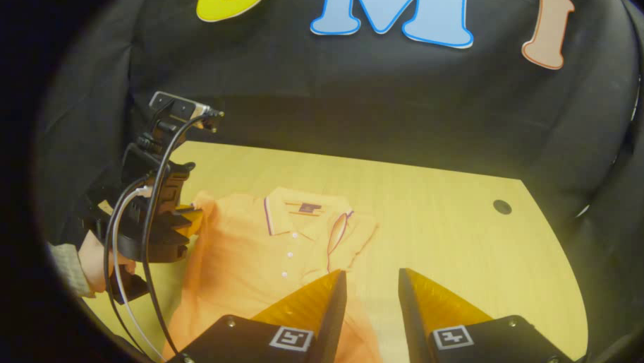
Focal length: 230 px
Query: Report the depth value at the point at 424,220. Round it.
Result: About 41 centimetres.
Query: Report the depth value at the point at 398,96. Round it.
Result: About 45 centimetres.
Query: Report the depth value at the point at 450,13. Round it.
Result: About 27 centimetres.
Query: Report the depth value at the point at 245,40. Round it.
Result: About 46 centimetres.
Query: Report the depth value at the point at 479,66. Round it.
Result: About 33 centimetres.
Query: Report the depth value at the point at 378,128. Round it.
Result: About 53 centimetres.
